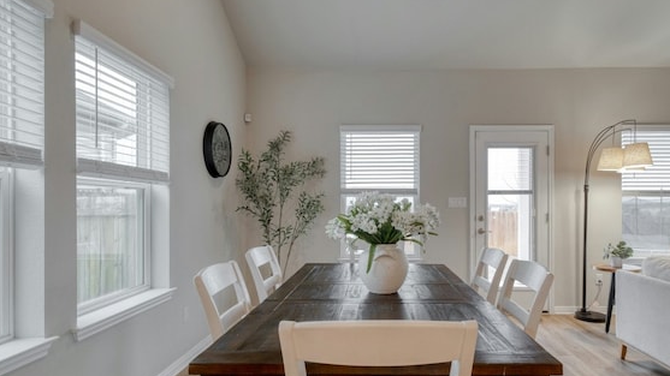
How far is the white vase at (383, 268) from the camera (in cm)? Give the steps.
Edge pixels: (383, 244), (383, 294)
True size ≈ 22.2 cm
Size in pixels = 294 - 244 = 50 px
Focal length ≈ 410 px
Distance from the camera = focal length * true size / size in pixels = 410 * 22.2 / 50 = 182.0 cm
